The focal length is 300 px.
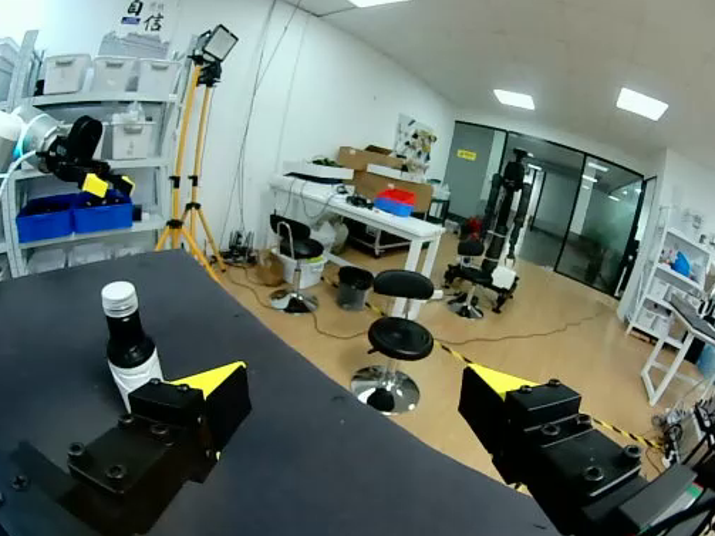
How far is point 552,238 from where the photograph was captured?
14.285 ft

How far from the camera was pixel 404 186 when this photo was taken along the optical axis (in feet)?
10.17

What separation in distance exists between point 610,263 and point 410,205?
13.955 feet

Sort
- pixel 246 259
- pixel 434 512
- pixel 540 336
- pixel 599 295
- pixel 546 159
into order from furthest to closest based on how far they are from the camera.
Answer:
pixel 546 159 → pixel 599 295 → pixel 246 259 → pixel 540 336 → pixel 434 512

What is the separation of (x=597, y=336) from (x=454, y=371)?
2.07m

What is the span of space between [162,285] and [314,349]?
3.940 ft

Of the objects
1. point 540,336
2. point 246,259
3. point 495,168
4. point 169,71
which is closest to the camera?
point 169,71

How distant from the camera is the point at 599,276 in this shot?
3.90 meters

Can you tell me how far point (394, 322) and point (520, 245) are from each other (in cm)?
429.1

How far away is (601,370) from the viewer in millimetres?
1806

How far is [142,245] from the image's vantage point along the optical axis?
180.4 cm

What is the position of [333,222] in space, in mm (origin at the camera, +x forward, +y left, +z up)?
(3268, 266, 500)

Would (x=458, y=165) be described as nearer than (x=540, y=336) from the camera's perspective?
No

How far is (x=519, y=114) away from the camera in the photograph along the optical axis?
3979mm

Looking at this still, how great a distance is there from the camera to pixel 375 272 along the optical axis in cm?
294.3

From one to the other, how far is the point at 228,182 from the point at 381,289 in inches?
71.03

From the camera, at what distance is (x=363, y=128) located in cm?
341.4

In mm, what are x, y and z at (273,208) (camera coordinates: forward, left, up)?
(2907, 846, 602)

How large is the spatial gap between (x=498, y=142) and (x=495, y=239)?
3025mm

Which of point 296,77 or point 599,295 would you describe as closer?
point 296,77

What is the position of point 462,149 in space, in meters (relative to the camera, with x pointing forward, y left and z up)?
(5.129, -1.990, 2.235)

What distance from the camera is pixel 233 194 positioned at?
2.49m

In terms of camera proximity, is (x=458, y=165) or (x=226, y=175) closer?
(x=226, y=175)
